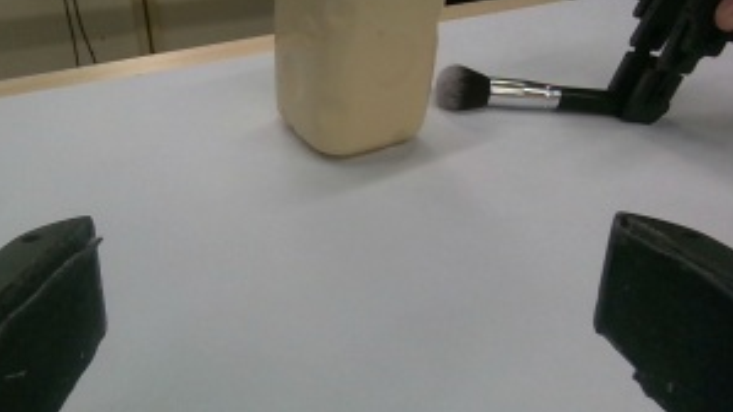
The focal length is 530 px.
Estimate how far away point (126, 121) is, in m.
0.37
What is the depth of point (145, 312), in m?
0.23
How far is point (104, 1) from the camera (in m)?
1.40
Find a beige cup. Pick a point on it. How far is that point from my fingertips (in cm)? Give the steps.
Where the fingertips would meet: at (343, 236), depth: about 11.4 cm
Beige cup: at (356, 20), depth: about 27.7 cm
Forward = object depth - fingertip depth = 27.7 - 11.4 = 16.3 cm
Right of the fingertips: about 2.1 cm
Down from the fingertips: about -10.1 cm
Total distance = sqrt(forward^2 + right^2 + down^2) = sqrt(16.3^2 + 2.1^2 + (-10.1)^2) = 19.3 cm
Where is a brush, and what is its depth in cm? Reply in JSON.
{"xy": [467, 91], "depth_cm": 38.3}
